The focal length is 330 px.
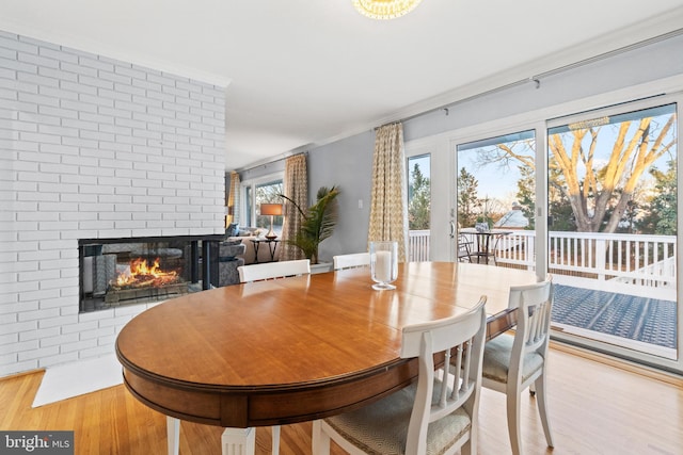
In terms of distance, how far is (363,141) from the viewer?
4770mm

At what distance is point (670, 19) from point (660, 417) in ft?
8.05

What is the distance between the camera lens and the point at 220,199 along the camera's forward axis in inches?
126

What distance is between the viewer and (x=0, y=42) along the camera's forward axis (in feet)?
7.37

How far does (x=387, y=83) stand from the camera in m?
3.22

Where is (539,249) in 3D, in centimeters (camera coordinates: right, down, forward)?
(177, 20, 292)

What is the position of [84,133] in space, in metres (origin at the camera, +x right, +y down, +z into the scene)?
(-1.99, -0.73, 2.53)

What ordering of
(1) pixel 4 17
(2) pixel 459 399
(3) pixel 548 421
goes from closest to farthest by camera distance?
1. (2) pixel 459 399
2. (3) pixel 548 421
3. (1) pixel 4 17

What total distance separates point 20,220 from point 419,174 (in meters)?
3.76

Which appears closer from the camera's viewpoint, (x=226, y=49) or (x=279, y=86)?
(x=226, y=49)

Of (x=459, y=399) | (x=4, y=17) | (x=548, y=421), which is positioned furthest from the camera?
(x=4, y=17)

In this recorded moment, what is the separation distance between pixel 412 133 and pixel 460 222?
1257 millimetres

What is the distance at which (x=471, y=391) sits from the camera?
1122mm

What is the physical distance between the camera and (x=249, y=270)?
1.82 meters

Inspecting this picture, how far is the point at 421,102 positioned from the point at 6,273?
3990mm

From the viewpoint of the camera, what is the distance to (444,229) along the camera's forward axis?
3.70m

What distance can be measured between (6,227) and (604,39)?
446 centimetres

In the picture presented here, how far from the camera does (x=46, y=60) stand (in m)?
2.39

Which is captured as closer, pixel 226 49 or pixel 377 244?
pixel 377 244

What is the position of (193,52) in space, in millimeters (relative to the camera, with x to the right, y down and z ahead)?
(-1195, -1416, 2633)

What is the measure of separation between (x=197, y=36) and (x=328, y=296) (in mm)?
2183

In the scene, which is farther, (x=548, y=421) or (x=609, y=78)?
(x=609, y=78)

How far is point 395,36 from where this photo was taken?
2383mm
